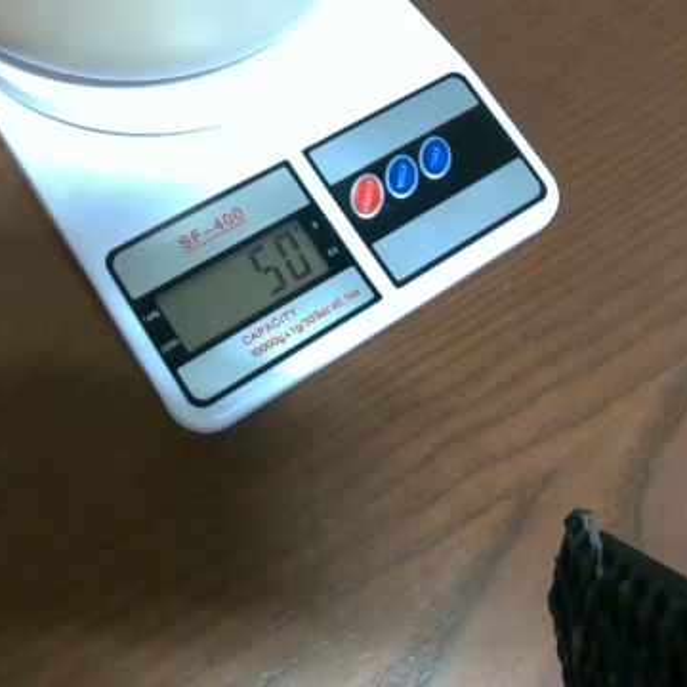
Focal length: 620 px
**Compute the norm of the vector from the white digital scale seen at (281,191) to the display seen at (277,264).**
about 2.5 cm

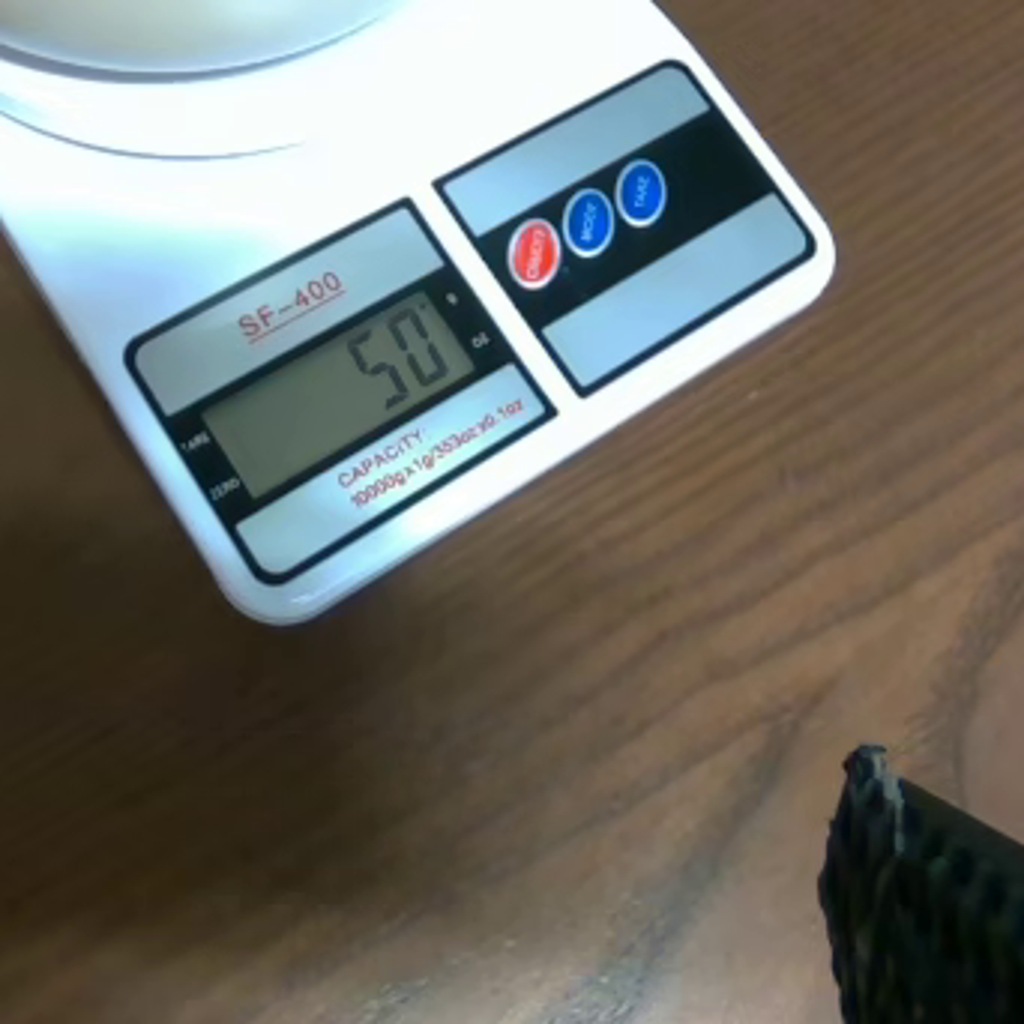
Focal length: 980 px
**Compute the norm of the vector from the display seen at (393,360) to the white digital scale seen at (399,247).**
about 2.5 cm

